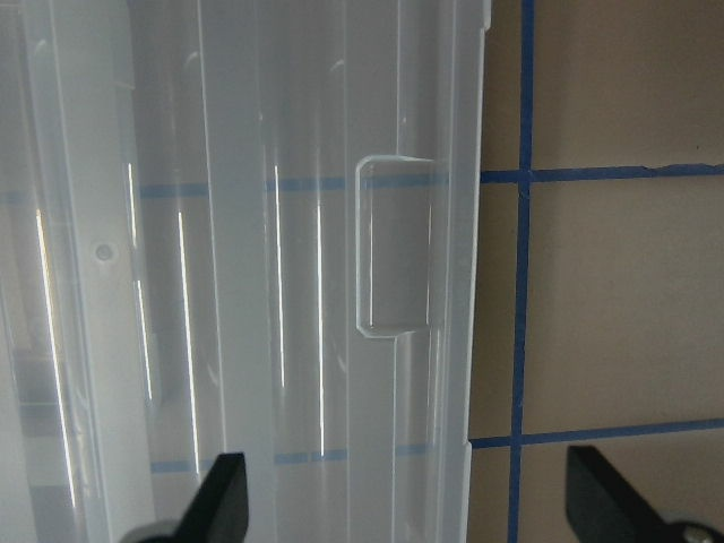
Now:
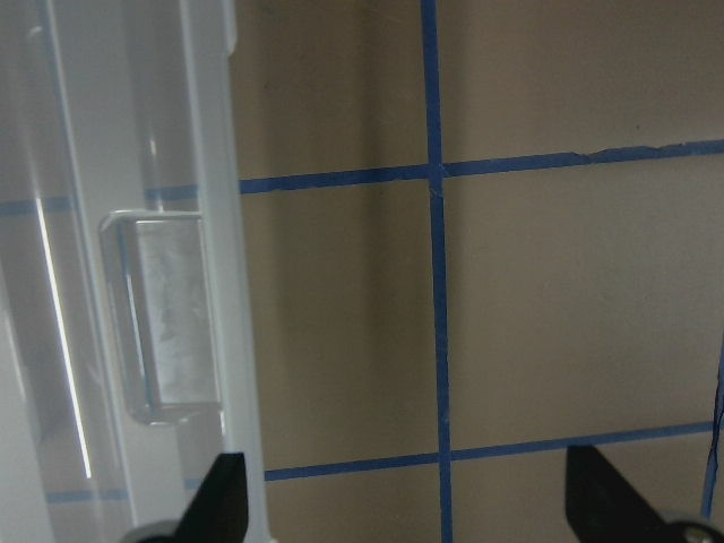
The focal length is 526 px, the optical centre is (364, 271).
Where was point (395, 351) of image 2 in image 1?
[478, 338]
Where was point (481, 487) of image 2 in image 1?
[547, 471]
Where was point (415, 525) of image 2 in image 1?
[485, 507]
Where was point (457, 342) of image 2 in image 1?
[534, 332]
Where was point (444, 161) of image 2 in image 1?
[532, 168]
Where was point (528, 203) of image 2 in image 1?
[603, 208]
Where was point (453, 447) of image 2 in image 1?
[523, 431]
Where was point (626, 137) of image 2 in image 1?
[687, 155]
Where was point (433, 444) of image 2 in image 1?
[507, 427]
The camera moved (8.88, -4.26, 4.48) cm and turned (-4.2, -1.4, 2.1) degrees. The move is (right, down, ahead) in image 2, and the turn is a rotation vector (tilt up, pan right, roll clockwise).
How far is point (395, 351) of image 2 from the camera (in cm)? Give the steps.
Same point in image 1: (478, 338)
Lens distortion: small
With the camera's turn undone = (478, 338) rotated by (4.2, 1.4, -2.1) degrees = (492, 295)
Shift in x = 492 - 395 = 97 px
Pixels from centre = 492 - 364 = 128 px
Depth = (focal length · move right - pixels from centre · move ahead) / shift = (526 · 8.88 - 128 · 4.48) / 97 = (4670.88 - 573.44) / 97 = 4097.44 / 97 = 42.2 cm
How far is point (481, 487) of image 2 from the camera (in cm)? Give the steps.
Same point in image 1: (547, 471)
Lens distortion: small
With the camera's turn undone = (547, 471) rotated by (4.2, 1.4, -2.1) degrees = (563, 423)
Shift in x = 563 - 481 = 82 px
Pixels from centre = 563 - 364 = 199 px
Depth = (focal length · move right - pixels from centre · move ahead) / shift = (526 · 8.88 - 199 · 4.48) / 82 = (4670.88 - 891.52) / 82 = 3779.36 / 82 = 46.1 cm
